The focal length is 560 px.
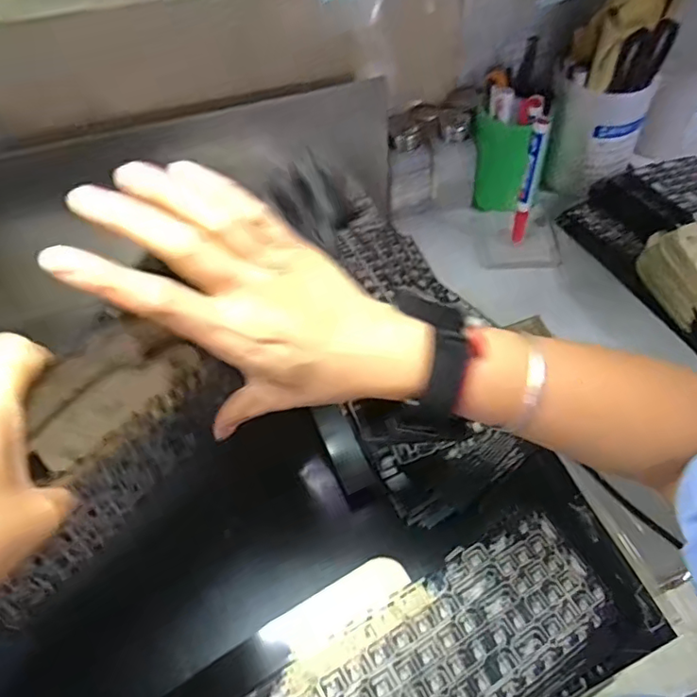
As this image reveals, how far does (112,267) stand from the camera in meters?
0.267

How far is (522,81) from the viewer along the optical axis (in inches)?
26.10

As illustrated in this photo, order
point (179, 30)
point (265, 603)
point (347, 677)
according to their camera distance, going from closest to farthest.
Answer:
point (347, 677)
point (265, 603)
point (179, 30)

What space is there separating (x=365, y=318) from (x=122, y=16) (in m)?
0.415

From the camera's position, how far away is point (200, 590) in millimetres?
436

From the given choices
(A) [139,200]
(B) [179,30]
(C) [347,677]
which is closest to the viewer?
(A) [139,200]

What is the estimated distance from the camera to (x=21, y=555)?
0.246 metres

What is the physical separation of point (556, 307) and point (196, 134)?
407mm

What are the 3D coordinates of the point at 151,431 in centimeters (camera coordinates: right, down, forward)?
(-11.5, 5.3, 35.3)

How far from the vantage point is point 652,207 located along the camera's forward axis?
598 millimetres

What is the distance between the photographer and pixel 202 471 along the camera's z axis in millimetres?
472

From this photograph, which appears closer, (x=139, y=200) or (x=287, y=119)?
(x=139, y=200)

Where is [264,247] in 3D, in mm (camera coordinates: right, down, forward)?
(-39, -48, 296)

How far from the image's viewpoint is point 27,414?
26.8 centimetres

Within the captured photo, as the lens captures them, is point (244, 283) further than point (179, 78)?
No

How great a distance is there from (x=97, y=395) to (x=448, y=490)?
11.04 inches

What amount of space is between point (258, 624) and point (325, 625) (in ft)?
0.242

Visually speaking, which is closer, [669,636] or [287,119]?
[669,636]

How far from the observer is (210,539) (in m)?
0.458

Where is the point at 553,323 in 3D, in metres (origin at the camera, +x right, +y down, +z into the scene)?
(0.229, -0.025, 0.598)

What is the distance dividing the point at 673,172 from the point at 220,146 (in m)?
0.501

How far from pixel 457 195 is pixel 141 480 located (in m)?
0.500

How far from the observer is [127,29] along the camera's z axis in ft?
1.837
